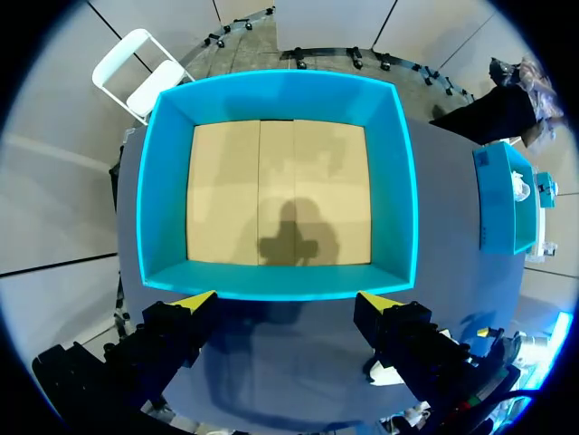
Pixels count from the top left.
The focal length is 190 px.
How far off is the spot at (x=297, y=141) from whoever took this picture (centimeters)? 33.9
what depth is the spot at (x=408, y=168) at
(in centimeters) 20.9
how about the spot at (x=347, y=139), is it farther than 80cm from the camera Nope
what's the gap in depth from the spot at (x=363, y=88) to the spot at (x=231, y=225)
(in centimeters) 11.5
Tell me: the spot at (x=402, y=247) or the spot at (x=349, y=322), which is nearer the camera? spot at (x=402, y=247)
